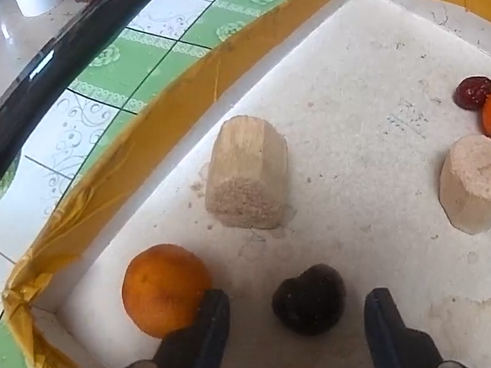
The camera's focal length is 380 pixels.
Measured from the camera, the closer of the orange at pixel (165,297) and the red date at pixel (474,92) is the orange.
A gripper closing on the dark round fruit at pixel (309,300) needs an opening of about 0.026 m.
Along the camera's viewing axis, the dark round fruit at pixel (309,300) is 0.125 m out.
